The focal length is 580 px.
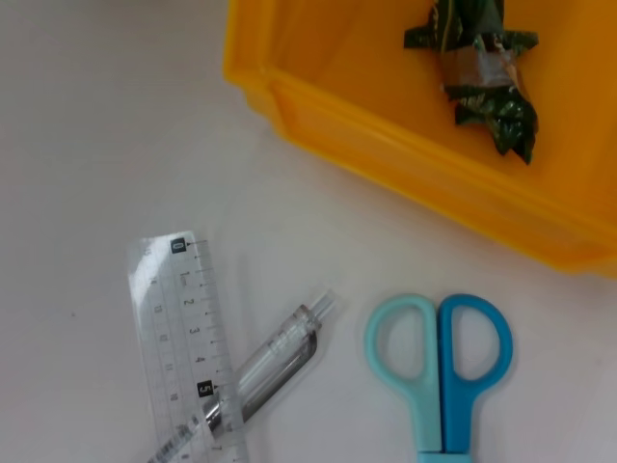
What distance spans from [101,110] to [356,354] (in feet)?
0.453

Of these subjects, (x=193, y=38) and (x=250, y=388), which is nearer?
(x=250, y=388)

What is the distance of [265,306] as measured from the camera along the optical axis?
21.7cm

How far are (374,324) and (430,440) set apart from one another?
0.043 m

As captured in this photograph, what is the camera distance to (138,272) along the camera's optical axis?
0.219 metres

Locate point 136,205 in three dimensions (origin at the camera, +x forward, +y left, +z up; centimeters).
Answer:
(22.5, 6.9, 1.0)

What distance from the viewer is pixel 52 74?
9.35 inches

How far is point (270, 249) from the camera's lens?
0.726 ft

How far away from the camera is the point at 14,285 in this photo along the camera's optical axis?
0.718 ft

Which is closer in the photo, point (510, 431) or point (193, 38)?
point (510, 431)

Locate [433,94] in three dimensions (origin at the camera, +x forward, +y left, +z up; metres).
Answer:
(0.230, -0.046, 0.055)

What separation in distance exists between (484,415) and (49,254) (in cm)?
17.0

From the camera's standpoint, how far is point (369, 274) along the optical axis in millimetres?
219

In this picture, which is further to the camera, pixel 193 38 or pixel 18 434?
pixel 193 38

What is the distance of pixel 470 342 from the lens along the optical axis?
0.703 ft

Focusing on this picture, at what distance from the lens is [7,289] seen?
21.9cm

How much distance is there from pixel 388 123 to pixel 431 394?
0.319 ft

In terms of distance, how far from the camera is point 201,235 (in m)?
0.223

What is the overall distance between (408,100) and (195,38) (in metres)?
0.091

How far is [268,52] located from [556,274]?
0.438ft

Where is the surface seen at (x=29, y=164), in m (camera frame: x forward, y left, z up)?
(0.229, 0.111, 0.027)
